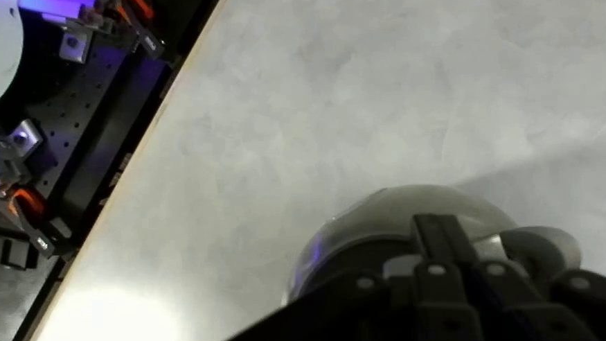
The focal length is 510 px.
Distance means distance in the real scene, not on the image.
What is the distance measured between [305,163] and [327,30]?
0.409ft

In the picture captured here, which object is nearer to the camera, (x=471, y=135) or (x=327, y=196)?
(x=471, y=135)

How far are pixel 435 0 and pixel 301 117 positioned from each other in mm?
157

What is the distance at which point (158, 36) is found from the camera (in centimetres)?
54.0

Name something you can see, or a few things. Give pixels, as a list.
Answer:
- lid (357, 257)
- kettle (415, 209)

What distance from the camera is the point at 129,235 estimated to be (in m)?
0.532

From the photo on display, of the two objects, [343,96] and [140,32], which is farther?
[140,32]

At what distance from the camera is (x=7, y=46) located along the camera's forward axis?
570 millimetres

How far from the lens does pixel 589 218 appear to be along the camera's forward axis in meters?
0.375

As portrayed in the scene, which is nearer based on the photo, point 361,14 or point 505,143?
point 505,143

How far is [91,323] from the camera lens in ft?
1.765

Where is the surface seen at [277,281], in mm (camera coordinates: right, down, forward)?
(-23, 101, 464)

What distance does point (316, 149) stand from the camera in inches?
18.31

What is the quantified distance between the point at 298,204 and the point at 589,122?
0.829 ft

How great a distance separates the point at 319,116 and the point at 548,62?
0.654ft

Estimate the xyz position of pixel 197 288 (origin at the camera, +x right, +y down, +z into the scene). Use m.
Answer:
(-0.101, 0.114, 0.495)

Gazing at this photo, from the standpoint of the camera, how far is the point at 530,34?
408 millimetres

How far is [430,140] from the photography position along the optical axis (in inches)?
16.85
